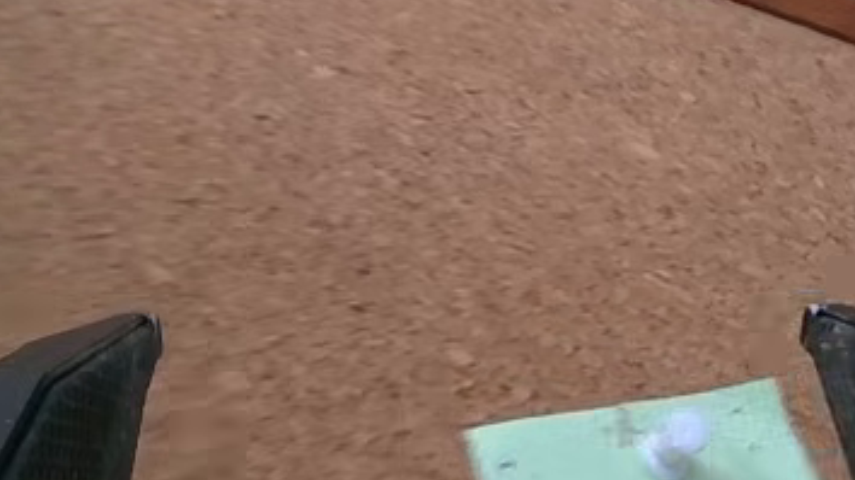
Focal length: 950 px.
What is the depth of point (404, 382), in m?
0.150
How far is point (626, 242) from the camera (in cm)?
17.2
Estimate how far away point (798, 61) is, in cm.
21.2
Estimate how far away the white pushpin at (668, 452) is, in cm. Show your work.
Actual span ≈ 1.2 cm
Opposite edges: (649, 472), (704, 418)
Span in the image = √((704 − 649)² + (472 − 418)²) = 77 px
Distance from the camera = focal length × actual span ÷ span in the image = 950 × 1.2 ÷ 77 = 14.8 cm
